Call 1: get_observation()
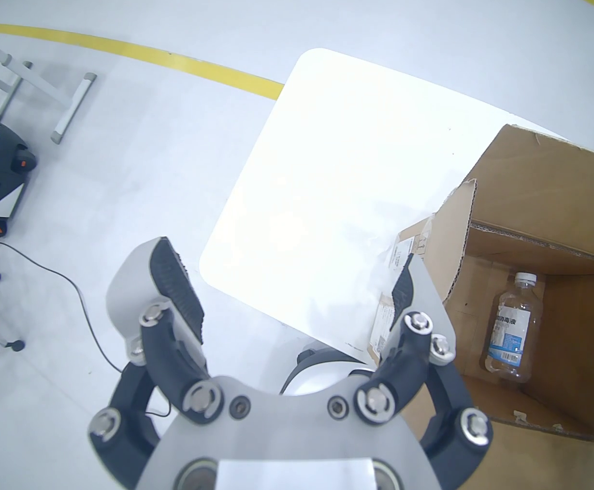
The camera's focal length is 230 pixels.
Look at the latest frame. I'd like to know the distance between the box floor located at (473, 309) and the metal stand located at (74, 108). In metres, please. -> roughly 2.051 metres
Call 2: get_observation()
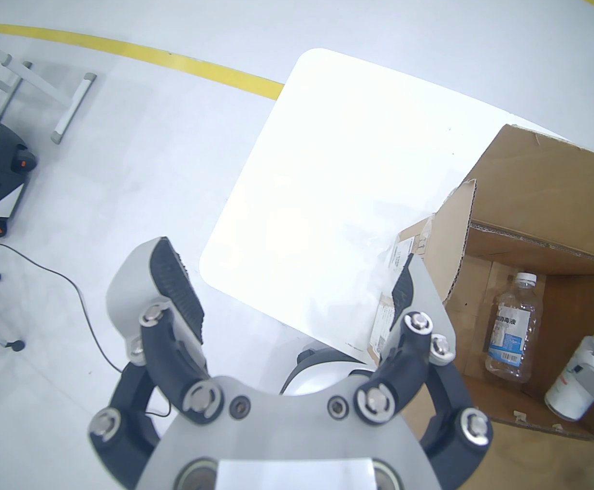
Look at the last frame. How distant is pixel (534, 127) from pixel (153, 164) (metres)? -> roughly 1.462 metres
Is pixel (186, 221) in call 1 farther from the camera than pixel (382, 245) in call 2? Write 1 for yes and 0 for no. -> 1
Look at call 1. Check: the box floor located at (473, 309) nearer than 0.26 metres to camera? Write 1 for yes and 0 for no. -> 0
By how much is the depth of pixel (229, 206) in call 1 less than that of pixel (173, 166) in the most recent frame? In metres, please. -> 0.675 metres
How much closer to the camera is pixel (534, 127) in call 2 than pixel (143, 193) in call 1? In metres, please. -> 0.710 metres
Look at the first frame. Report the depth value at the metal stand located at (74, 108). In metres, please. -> roughly 1.229 metres
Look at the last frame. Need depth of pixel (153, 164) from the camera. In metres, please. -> roughly 1.175 metres
